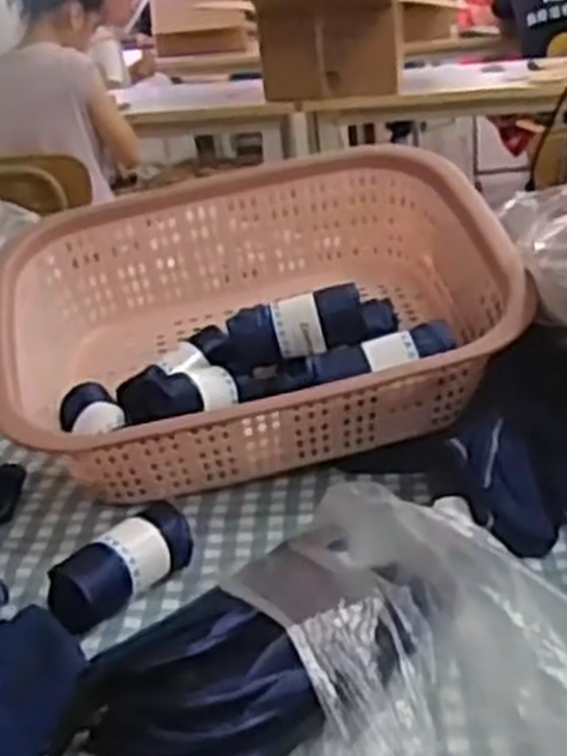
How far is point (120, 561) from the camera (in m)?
0.603
